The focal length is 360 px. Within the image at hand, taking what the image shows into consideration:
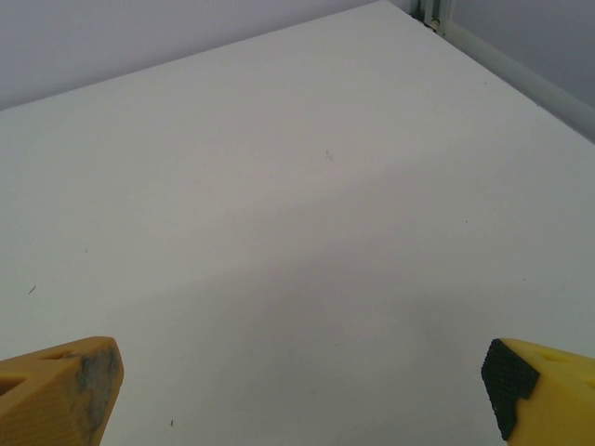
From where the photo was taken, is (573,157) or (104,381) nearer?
(104,381)

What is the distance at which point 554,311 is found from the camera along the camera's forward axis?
0.165 metres

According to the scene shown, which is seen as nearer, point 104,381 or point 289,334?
point 104,381

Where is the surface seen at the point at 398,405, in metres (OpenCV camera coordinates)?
(0.041, 0.076, 0.150)

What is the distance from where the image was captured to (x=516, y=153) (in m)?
0.233

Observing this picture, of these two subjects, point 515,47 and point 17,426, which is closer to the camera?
point 17,426

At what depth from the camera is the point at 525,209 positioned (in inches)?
8.02

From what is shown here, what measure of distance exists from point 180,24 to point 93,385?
413 millimetres

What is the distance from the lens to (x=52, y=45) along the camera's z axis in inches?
14.68

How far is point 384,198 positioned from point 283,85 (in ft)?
0.547

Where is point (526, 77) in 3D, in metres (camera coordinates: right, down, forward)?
(0.207, -0.132, 0.328)

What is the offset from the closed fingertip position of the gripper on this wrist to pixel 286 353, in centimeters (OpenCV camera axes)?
(-0.7, 2.6, 7.7)

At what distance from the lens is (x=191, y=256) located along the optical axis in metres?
0.217

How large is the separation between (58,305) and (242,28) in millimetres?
353

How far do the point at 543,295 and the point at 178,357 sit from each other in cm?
17.8

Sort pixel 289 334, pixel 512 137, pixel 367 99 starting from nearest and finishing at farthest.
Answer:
pixel 289 334
pixel 512 137
pixel 367 99

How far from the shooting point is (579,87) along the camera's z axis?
0.928 feet

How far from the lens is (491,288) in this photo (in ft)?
0.580

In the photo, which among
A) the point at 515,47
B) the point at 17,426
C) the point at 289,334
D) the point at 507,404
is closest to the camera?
the point at 17,426

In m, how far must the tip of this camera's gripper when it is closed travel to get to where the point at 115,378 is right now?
0.049

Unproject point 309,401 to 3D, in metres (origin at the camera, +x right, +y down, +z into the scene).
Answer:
(0.004, 0.077, 0.156)

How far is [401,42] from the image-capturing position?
1.159ft

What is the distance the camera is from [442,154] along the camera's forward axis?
0.793ft

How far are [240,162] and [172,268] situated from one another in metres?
0.096

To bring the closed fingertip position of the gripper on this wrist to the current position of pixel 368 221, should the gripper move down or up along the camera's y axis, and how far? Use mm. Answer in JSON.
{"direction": "up", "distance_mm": 36}

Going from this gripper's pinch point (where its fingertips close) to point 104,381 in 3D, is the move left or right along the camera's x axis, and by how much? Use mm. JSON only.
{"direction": "left", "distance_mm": 49}

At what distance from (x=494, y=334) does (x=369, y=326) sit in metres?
0.055
